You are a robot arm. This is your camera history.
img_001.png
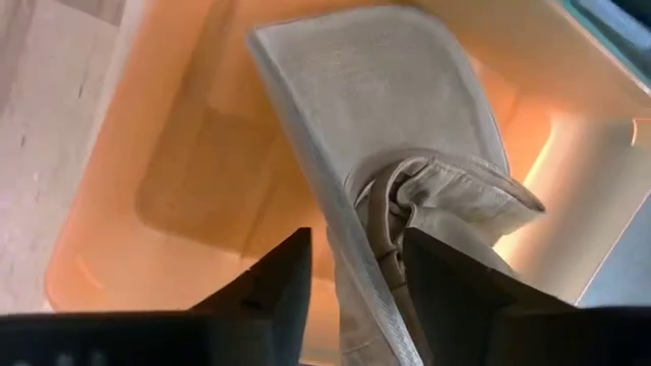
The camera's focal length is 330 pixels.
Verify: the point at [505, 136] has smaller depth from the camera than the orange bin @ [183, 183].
no

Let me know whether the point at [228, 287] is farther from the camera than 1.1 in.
yes

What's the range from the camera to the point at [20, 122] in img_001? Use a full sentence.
The point at [20, 122] in img_001 has a depth from the camera of 5.8 in.

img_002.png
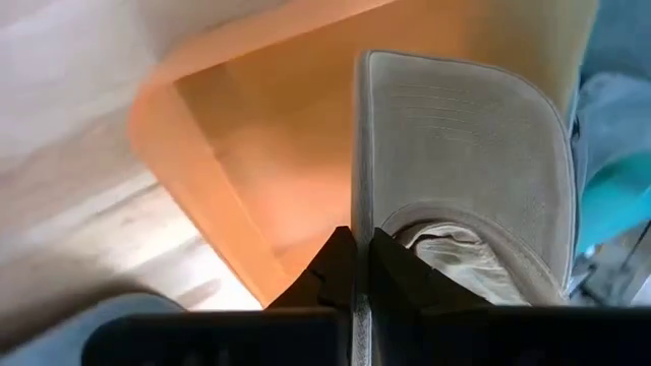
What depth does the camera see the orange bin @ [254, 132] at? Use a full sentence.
The orange bin @ [254, 132] has a depth from the camera of 7.4 in.

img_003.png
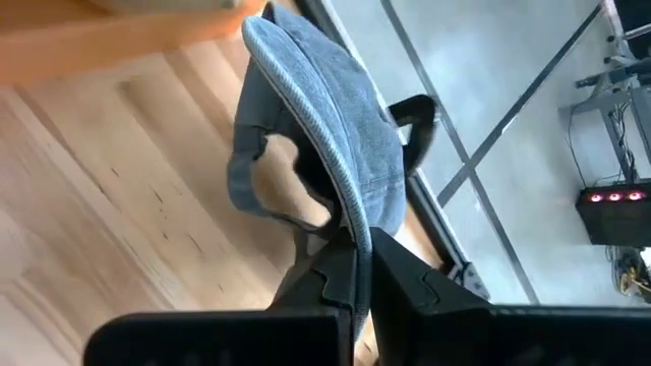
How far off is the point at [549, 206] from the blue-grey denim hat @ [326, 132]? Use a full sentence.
The real-world distance between the blue-grey denim hat @ [326, 132] and the point at [549, 206] is approximately 108.6 in.

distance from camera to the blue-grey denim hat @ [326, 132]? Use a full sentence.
The depth at the blue-grey denim hat @ [326, 132] is 3.5 in.

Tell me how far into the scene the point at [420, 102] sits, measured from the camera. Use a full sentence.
Looking through the camera, the point at [420, 102] is about 15.1 in away.

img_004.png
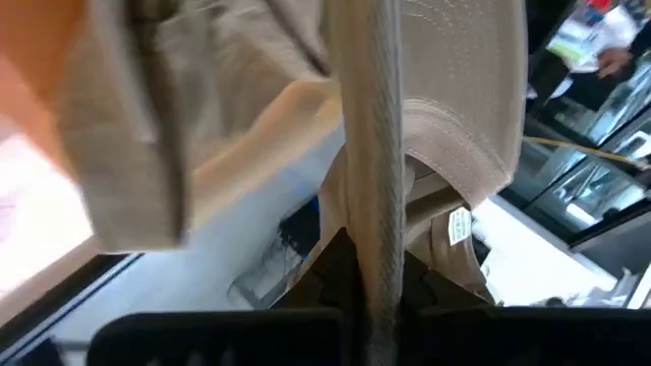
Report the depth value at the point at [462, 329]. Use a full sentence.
The distance from the camera to the point at [462, 329] is 1.7 in.

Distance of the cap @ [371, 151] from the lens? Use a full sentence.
The distance between the lens and the cap @ [371, 151] is 2.7 in.

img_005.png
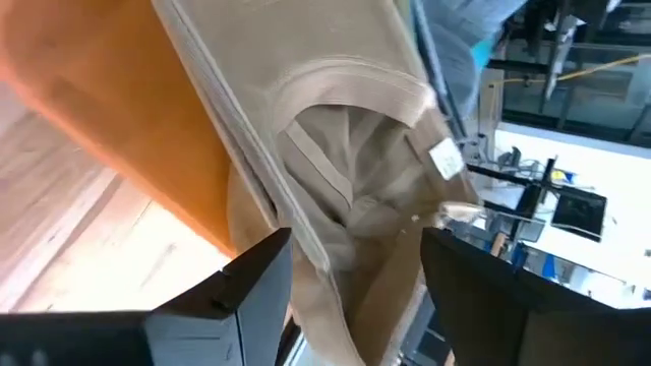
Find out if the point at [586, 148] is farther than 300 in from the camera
no

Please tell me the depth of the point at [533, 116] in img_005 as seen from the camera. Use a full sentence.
The depth at the point at [533, 116] in img_005 is 168.1 in.

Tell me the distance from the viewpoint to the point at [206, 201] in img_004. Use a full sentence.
The point at [206, 201] in img_004 is at a depth of 10.3 in.

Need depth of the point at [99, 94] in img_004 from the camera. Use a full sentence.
The point at [99, 94] in img_004 appears at a camera distance of 5.2 in.

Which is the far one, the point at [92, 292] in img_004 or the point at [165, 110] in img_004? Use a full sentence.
Ranking the point at [92, 292] in img_004 and the point at [165, 110] in img_004 by depth, the farther comes out as the point at [92, 292] in img_004.

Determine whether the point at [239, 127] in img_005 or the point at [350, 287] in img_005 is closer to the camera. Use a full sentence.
Comparing the point at [239, 127] in img_005 and the point at [350, 287] in img_005, the smaller distance from the camera belongs to the point at [239, 127] in img_005.

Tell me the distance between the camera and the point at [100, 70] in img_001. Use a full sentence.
The depth at the point at [100, 70] in img_001 is 5.9 in.

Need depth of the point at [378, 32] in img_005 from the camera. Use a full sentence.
The distance from the camera to the point at [378, 32] in img_005 is 8.3 in.

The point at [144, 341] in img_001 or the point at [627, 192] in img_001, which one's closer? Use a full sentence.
Of the point at [627, 192] in img_001 and the point at [144, 341] in img_001, the lower depth value goes to the point at [144, 341] in img_001.

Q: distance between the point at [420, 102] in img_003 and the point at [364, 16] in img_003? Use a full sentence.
Between the point at [420, 102] in img_003 and the point at [364, 16] in img_003, the distance is 52.7 in.

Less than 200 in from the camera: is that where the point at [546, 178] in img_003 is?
yes

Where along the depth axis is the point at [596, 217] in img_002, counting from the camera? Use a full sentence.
The point at [596, 217] in img_002 is at a depth of 13.5 in.

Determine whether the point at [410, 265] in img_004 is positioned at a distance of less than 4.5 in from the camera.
yes

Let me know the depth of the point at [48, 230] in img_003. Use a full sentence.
The z-distance from the camera to the point at [48, 230] in img_003 is 8.0 in.

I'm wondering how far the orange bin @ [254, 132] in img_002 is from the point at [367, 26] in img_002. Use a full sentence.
As the crow flies, the point at [367, 26] in img_002 to the orange bin @ [254, 132] in img_002 is 3.4 in.

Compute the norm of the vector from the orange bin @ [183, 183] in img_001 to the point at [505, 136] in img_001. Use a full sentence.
The 3D distance between the orange bin @ [183, 183] in img_001 and the point at [505, 136] in img_001 comes to 8.2 in.

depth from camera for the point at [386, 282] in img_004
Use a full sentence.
The point at [386, 282] in img_004 appears at a camera distance of 2.9 in.

